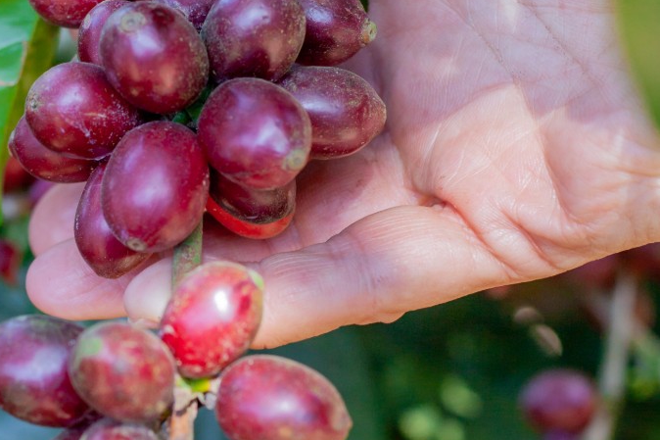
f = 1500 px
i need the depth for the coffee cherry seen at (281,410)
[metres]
0.189 m.
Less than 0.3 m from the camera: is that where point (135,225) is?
Yes.
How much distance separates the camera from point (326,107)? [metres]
0.223 m.
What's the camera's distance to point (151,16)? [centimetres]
20.9 cm.
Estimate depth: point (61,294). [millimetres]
273 mm.
